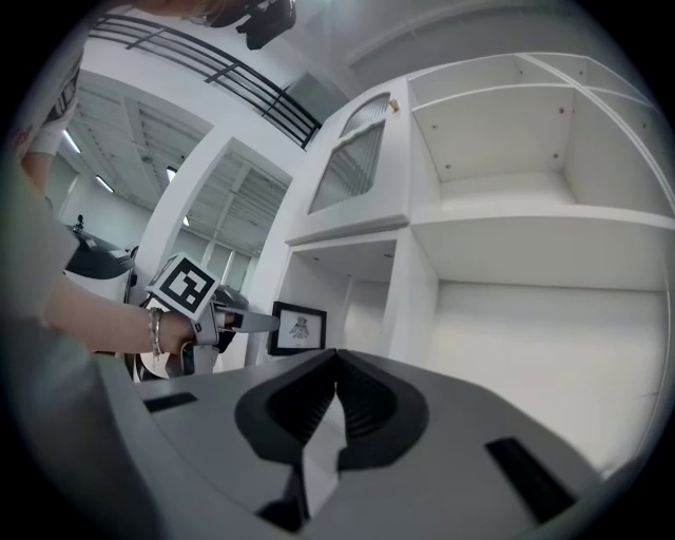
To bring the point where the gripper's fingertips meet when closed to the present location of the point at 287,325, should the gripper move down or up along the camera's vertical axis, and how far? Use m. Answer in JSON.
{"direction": "down", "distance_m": 0.069}

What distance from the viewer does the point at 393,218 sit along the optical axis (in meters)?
0.181

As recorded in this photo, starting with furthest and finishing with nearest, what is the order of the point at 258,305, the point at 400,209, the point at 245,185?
the point at 245,185 > the point at 258,305 > the point at 400,209

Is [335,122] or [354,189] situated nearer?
[354,189]

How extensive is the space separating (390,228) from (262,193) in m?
2.688

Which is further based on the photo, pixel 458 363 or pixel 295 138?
pixel 295 138

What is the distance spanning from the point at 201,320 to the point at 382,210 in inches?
10.52

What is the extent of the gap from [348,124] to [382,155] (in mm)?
332

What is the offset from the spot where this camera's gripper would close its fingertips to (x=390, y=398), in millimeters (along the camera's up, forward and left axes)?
(-3, -51, -29)

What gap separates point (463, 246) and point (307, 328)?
356mm

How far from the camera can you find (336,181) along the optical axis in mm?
311

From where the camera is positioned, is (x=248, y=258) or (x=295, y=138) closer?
(x=295, y=138)

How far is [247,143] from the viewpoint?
1199 mm

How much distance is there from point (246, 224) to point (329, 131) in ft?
8.850

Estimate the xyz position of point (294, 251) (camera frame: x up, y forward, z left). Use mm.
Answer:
(42, 356, 103)

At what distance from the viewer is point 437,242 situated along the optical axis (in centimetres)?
19.3

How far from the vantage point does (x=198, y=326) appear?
5.90 inches

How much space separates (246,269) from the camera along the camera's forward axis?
449.1 centimetres

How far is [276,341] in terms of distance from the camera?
30.4 centimetres

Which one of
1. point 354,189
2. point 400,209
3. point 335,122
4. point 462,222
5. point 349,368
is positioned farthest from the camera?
point 335,122

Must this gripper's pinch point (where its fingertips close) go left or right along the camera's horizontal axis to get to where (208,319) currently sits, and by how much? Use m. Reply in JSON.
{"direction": "left", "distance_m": 0.158}

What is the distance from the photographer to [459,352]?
0.870 ft

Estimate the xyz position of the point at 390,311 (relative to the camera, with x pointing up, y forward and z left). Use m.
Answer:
(-0.045, 0.161, -0.055)

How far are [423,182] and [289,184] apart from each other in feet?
6.094

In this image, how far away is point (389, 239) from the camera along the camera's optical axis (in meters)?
0.194

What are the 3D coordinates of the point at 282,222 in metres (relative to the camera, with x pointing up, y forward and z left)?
(0.410, 1.281, 0.490)

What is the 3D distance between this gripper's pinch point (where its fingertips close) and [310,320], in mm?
288
